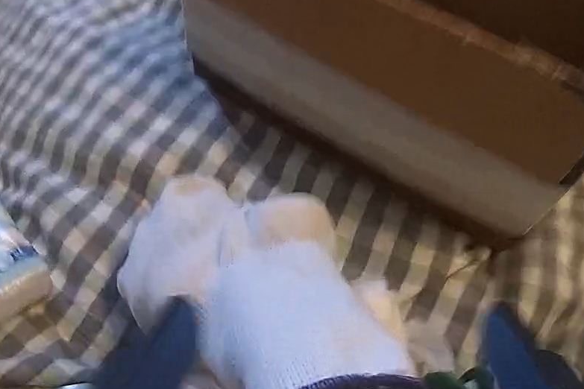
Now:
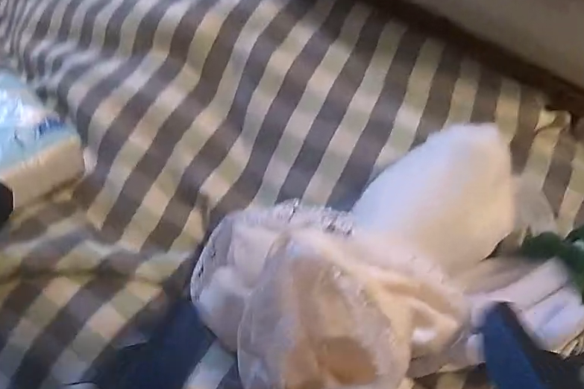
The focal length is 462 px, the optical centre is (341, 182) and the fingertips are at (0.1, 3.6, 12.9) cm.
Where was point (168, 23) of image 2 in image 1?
[130, 159]
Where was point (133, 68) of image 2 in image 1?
[99, 199]
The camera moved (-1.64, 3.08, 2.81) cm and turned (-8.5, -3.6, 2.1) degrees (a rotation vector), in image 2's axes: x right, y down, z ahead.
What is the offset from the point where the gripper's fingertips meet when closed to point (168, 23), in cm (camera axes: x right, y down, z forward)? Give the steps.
Match in image 1: (130, 159)
Lens distortion: too large to triangulate
Depth ≈ 18.2 cm
Right of the camera ≈ -7.5 cm
Down from the camera ≈ -6.9 cm
Offset = (right, down, depth) - fingertips = (-7.5, -6.9, 18.2) - (0.1, 3.6, 12.9) = (-7.6, -10.5, 5.3) cm
Would closing now pinch that exact spot? no
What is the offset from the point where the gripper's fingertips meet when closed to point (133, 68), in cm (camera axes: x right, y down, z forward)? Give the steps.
Match in image 1: (99, 199)
Lens distortion: too large to triangulate
Depth ≈ 17.9 cm
Right of the camera ≈ -8.9 cm
Down from the camera ≈ -4.9 cm
Offset = (right, down, depth) - fingertips = (-8.9, -4.9, 17.9) - (0.1, 3.6, 12.9) = (-9.0, -8.5, 5.0) cm
Would closing now pinch that exact spot? no
